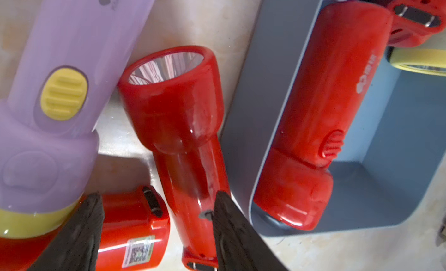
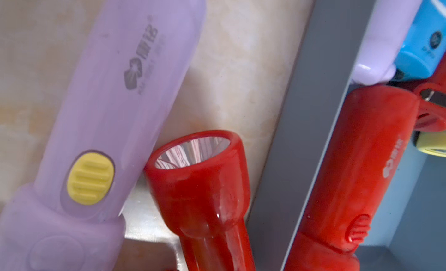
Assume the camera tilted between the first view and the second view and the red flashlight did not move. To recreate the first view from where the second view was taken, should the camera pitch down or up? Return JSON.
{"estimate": "down"}
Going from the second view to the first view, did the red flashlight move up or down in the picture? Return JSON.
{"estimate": "up"}
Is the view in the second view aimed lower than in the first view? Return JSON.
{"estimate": "no"}
